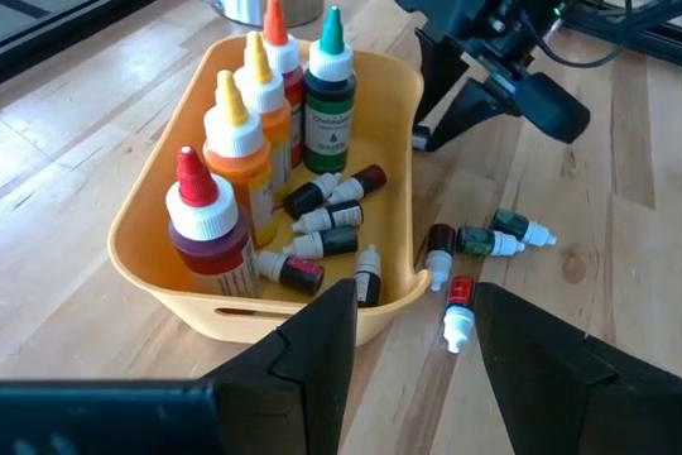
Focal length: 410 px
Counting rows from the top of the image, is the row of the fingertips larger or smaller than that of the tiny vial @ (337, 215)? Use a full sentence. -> The row number is larger for the fingertips.
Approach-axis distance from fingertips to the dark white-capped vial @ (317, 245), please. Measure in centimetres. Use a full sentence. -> The fingertips would draw even with the dark white-capped vial @ (317, 245) after a forward move of 14.8 cm.
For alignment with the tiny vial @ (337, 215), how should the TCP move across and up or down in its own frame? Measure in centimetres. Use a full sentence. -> The sideways and vertical offset from the gripper's axis to the tiny vial @ (337, 215) is 4.4 cm left and 3.0 cm down.
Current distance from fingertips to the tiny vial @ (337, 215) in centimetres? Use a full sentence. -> Measured from the fingertips, the tiny vial @ (337, 215) is 17.6 cm away.
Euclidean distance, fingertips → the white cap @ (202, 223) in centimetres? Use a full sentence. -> The distance separating the white cap @ (202, 223) from the fingertips is 10.7 cm.
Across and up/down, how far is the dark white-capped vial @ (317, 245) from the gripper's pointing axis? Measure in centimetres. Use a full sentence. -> The in-plane displacement from the gripper axis to the dark white-capped vial @ (317, 245) amounts to 5.5 cm left and 4.4 cm down.
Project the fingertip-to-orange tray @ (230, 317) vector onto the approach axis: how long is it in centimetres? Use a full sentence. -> Counting only the direction the gripper points, the orange tray is ahead of the jaw tips by 6.5 cm.
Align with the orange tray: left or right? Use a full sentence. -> Relative to the gripper, the orange tray is on the left.
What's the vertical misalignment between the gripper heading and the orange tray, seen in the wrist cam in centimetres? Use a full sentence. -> To bring the jaws onto the orange tray vertically in the wrist view, the gripper should travel 4.5 cm down.
